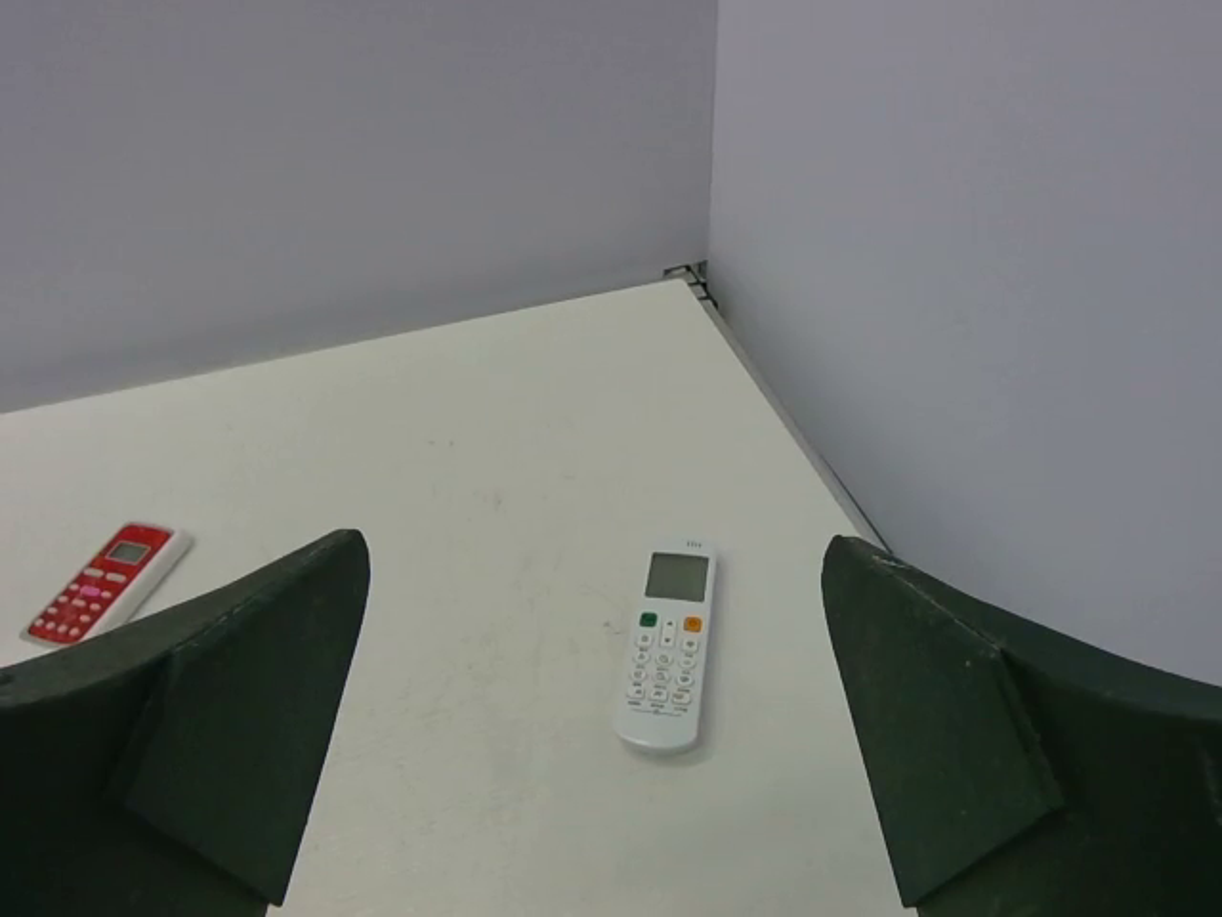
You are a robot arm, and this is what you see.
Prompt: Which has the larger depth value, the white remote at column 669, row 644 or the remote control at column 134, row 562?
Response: the remote control

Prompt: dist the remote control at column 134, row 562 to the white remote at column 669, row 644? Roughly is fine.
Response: 15 inches

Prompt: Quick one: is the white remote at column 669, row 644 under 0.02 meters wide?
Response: no

